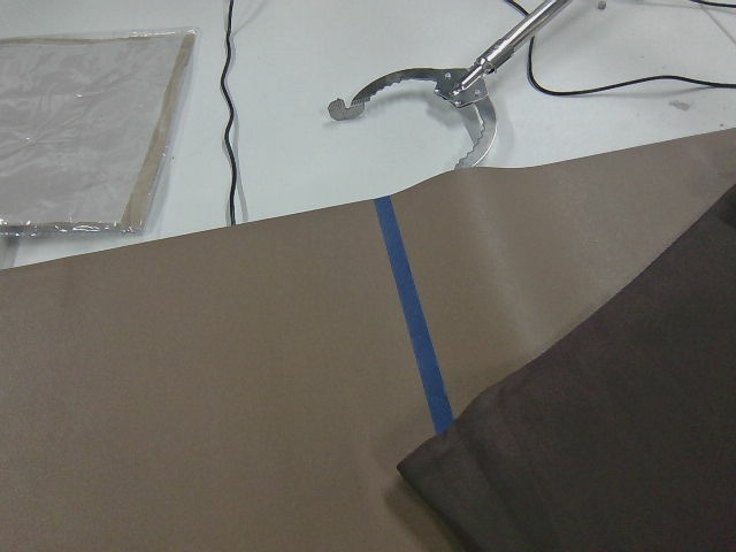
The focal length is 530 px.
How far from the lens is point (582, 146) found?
482mm

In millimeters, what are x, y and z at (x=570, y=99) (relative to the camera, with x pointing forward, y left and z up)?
(515, -195, 173)

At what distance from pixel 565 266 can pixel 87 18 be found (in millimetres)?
629

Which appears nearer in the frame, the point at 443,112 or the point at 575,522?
the point at 575,522

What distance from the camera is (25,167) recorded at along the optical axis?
1.619 ft

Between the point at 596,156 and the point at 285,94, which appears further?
the point at 285,94

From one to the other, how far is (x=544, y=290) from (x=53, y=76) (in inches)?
21.99

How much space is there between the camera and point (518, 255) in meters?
0.302

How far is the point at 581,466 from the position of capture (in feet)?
0.792

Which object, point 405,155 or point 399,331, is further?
point 405,155

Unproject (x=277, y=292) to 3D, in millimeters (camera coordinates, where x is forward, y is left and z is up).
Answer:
(301, 51, -8)

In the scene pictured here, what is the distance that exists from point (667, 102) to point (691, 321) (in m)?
0.320

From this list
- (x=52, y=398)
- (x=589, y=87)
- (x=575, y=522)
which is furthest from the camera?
(x=589, y=87)

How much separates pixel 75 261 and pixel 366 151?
268 millimetres

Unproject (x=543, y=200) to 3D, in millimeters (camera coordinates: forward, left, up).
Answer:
(322, -105, 47)

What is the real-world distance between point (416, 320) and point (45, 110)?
1.548 ft

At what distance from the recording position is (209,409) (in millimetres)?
268

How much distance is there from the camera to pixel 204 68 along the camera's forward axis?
57.2 cm

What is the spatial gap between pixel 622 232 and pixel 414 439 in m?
0.170

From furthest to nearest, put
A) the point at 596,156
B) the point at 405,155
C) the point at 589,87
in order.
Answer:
1. the point at 589,87
2. the point at 405,155
3. the point at 596,156

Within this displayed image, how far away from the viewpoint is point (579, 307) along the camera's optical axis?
0.932 feet

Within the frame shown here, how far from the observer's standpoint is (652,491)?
0.761 feet

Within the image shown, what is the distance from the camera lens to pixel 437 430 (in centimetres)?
25.5
